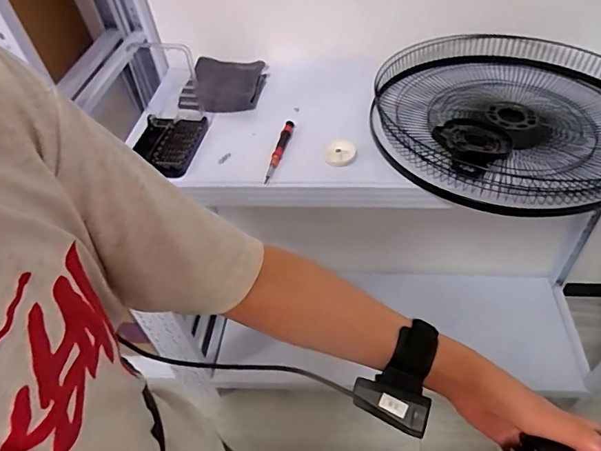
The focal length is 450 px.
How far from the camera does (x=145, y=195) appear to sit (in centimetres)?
33.5

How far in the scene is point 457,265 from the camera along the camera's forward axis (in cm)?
151.3

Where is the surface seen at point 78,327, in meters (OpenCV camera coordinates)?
(-0.128, 0.060, 0.275)

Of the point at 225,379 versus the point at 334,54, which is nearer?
the point at 334,54

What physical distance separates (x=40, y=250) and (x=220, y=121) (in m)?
0.71

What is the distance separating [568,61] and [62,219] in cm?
104.9

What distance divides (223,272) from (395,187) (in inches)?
17.87

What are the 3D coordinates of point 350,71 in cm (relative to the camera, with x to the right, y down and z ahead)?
(11.6, -35.4, 102.6)

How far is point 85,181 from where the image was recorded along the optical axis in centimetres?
30.2

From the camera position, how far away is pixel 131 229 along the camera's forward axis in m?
0.32

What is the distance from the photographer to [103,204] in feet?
1.01

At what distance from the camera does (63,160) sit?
289 millimetres

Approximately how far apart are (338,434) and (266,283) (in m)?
1.10

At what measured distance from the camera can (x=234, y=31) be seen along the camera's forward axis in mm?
1109

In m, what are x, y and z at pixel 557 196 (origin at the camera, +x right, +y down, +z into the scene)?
(0.376, -0.043, 0.626)

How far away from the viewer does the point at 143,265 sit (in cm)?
34.5

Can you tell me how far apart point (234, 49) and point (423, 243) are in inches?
32.93

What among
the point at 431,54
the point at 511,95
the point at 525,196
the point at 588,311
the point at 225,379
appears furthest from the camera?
the point at 588,311

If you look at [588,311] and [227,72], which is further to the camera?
[588,311]

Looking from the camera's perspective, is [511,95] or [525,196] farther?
[511,95]

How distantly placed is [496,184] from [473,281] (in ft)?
3.38

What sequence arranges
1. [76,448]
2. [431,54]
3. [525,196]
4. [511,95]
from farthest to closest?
[431,54]
[511,95]
[525,196]
[76,448]

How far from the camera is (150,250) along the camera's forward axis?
1.113 ft
